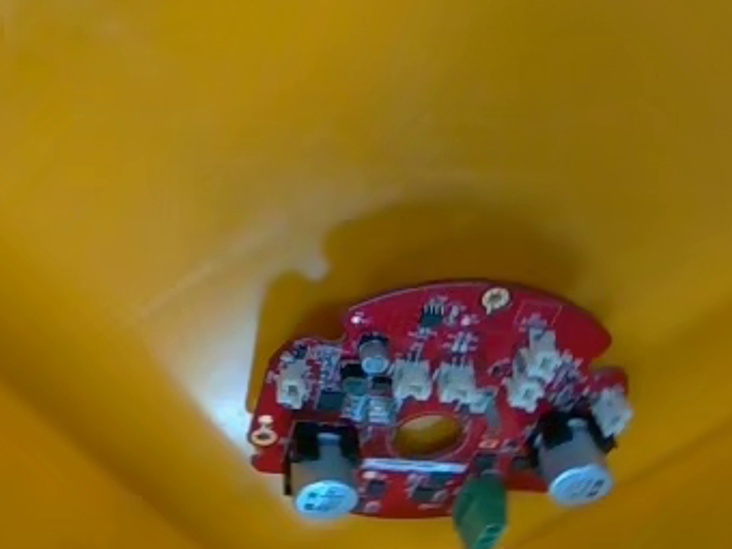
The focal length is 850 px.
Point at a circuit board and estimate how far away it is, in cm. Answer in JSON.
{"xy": [491, 364], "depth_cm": 20.1}
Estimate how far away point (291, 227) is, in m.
0.194
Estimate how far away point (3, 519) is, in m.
0.185
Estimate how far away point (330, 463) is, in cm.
20.4
